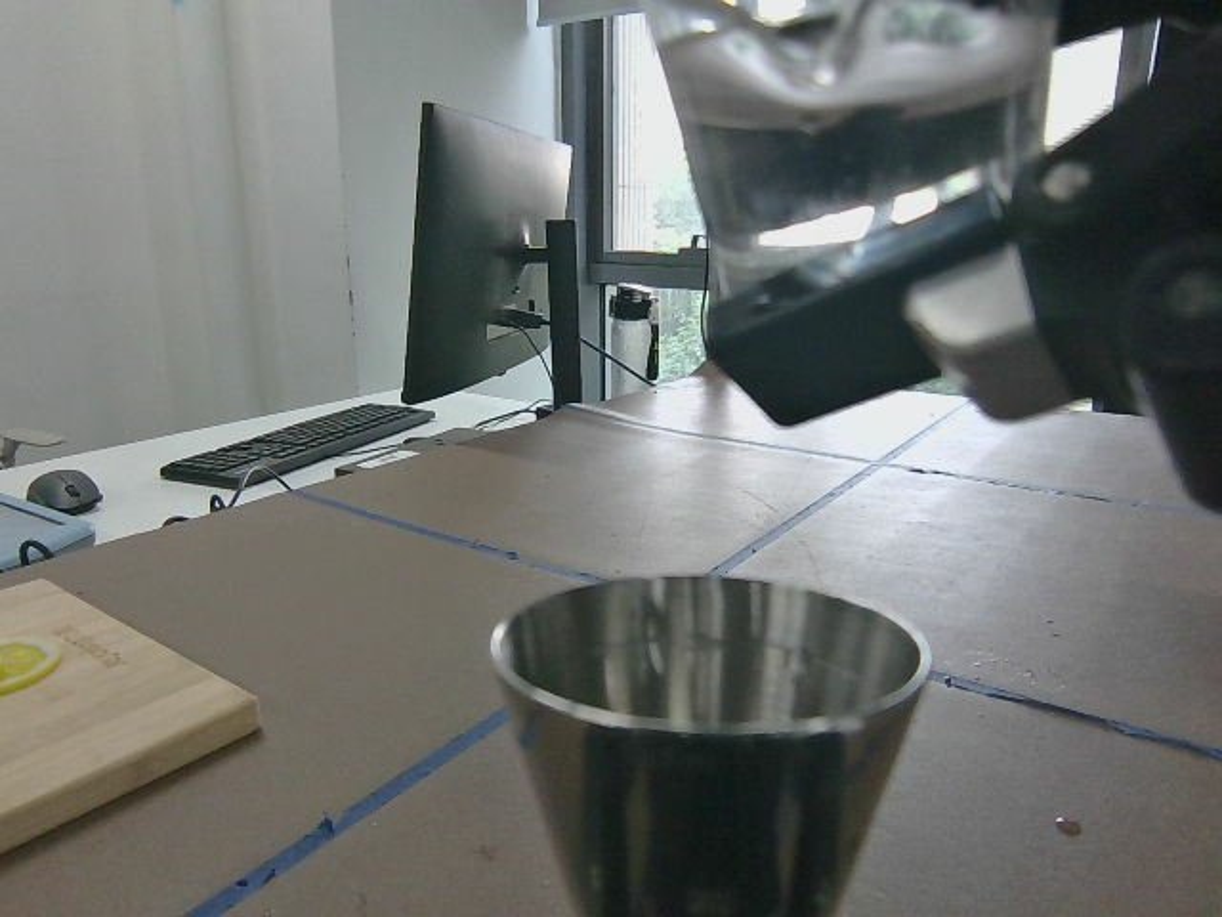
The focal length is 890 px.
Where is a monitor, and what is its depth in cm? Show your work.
Position in the image: (489, 180)
Endpoints: (486, 378), (503, 127)
Size in the image = sqrt((503 - 486)^2 + (378 - 127)^2) = 252 px
Physical size: about 30.9 cm
Depth = focal length * physical size / size in the image = 890 * 30.9 / 252 = 109.1 cm
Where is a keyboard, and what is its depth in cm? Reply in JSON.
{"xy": [312, 440], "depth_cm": 130.5}
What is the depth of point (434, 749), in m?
0.41
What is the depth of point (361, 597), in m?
0.58
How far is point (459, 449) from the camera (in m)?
0.94
